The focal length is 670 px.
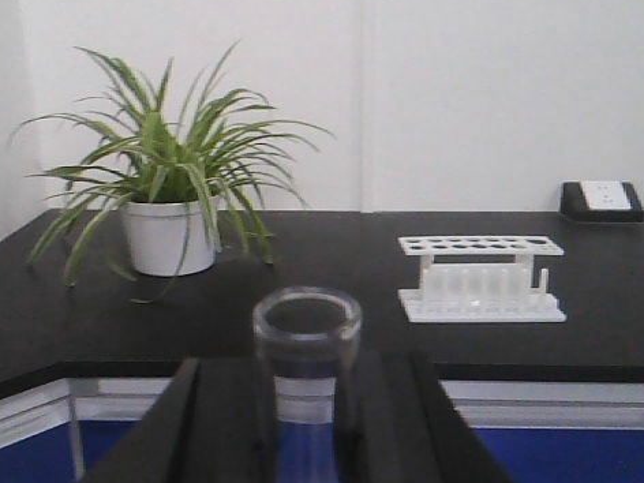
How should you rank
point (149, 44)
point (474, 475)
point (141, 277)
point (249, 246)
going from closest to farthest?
point (474, 475), point (141, 277), point (249, 246), point (149, 44)

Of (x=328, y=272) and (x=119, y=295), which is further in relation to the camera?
(x=328, y=272)

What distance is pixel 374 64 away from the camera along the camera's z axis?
1431 mm

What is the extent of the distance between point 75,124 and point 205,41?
338 mm

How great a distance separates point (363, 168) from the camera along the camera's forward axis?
58.80 inches

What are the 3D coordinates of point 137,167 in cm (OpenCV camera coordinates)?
(-29.9, -12.0, 108.2)

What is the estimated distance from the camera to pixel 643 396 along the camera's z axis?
86.3 centimetres

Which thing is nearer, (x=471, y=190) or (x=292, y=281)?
(x=292, y=281)

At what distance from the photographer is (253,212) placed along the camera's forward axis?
120.4 centimetres

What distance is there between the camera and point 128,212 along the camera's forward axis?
106.7cm

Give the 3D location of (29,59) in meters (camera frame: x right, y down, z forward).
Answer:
(-0.621, -0.387, 1.420)

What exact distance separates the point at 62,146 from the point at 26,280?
0.487m

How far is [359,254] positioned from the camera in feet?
4.006

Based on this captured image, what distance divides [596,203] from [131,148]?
0.968 m

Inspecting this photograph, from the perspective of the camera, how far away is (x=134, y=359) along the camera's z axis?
2.728ft

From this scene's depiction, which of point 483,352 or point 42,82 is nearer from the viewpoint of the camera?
point 483,352

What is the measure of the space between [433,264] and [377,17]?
0.660 meters

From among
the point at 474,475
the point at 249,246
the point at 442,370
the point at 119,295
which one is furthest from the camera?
the point at 249,246

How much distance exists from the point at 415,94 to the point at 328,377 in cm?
140.3

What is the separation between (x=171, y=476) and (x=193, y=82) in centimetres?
143.0

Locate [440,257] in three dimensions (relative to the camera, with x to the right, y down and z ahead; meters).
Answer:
(0.173, 0.023, 0.996)

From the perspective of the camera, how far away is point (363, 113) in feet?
4.786

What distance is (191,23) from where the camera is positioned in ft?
4.596
